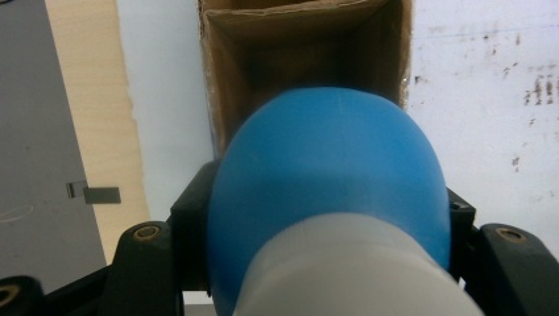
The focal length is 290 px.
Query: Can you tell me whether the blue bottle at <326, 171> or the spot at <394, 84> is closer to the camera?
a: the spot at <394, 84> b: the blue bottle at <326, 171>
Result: b
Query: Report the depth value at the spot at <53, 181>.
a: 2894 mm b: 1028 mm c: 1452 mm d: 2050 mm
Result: b
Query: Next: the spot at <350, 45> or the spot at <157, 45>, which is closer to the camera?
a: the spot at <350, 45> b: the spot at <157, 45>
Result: a
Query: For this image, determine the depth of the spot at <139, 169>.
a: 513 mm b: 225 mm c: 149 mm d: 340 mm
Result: d
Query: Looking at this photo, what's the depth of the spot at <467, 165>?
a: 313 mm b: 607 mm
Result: a
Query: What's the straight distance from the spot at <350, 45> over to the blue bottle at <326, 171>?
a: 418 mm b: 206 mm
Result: b
